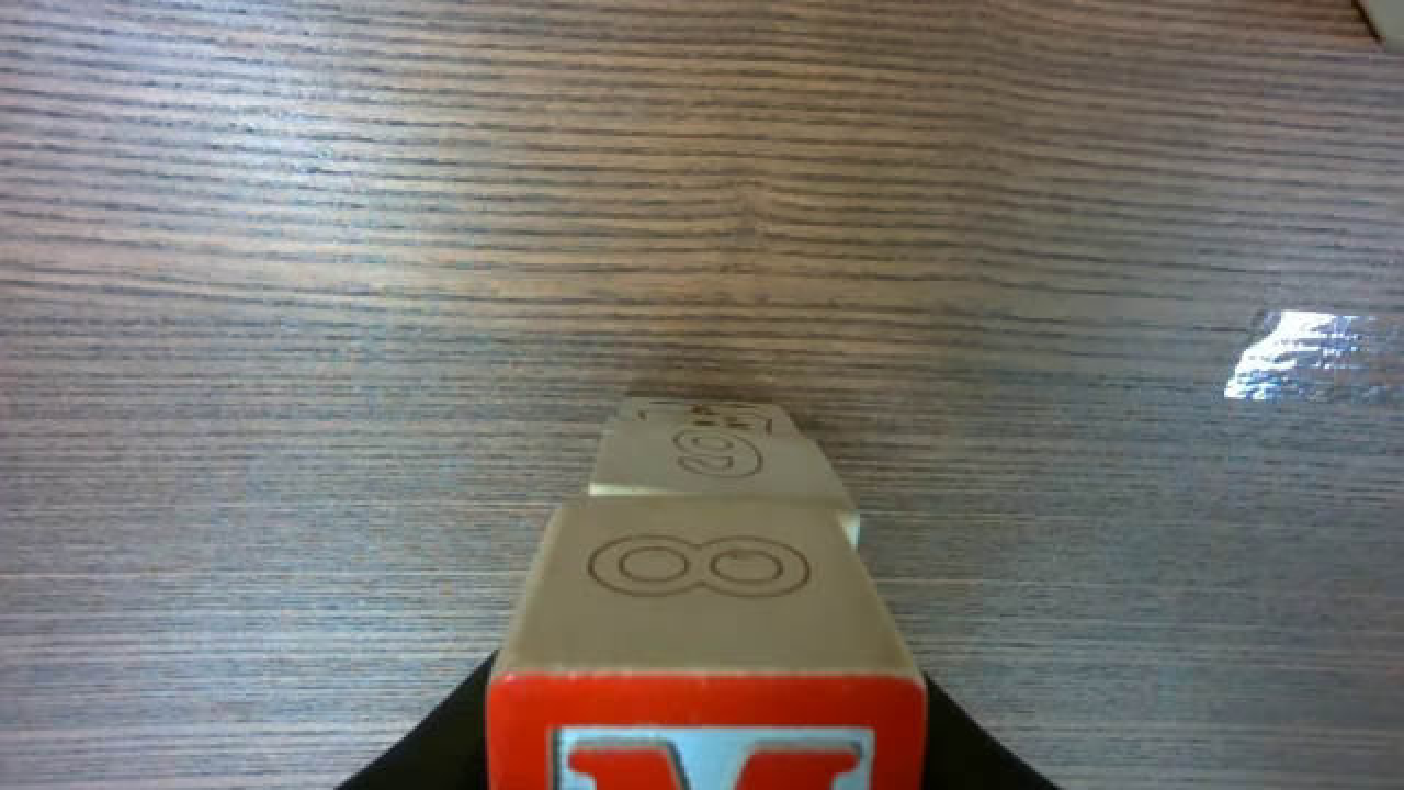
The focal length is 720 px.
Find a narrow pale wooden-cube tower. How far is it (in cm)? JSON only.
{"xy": [705, 670], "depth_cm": 6.0}
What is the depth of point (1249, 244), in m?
0.134
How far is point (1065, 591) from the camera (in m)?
0.149
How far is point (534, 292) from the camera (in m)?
0.130
